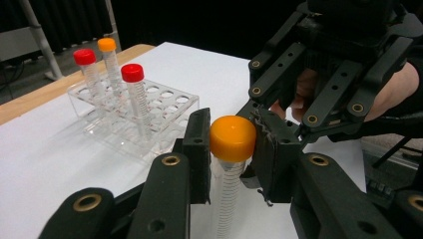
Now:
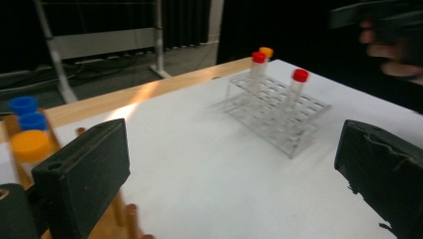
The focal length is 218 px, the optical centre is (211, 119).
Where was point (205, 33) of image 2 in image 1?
[106, 22]
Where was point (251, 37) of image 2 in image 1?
[151, 18]
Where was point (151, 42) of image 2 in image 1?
[34, 45]
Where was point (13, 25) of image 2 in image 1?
out of view
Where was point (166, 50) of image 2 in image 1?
[62, 50]
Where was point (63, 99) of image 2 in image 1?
out of view
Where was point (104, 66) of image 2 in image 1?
out of view
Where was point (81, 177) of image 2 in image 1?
on the gripper
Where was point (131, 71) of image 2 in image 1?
[20, 85]
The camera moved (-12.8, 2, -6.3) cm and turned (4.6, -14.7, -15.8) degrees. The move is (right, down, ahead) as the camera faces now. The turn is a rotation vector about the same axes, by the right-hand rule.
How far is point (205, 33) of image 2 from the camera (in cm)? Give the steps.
Same point in image 1: (106, 22)
Lens distortion: small
With the camera's turn undone = (106, 22) rotated by (-4.6, 14.7, 15.8) degrees = (194, 33)
Disparity in x = 194 - 205 = -11 px
Pixels from centre = 194 - 211 = -17 px
Depth = (focal length * move right - pixels from centre * move ahead) / disparity = (218 * (-12.8) - (-17) * (-6.3)) / (-11) = (-2790.4 - 107.1) / (-11) = -2897.5 / (-11) = 263.4 cm
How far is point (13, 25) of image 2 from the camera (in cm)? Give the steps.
Same point in image 1: out of view, so can't triangulate
Estimated depth: about 154.5 cm
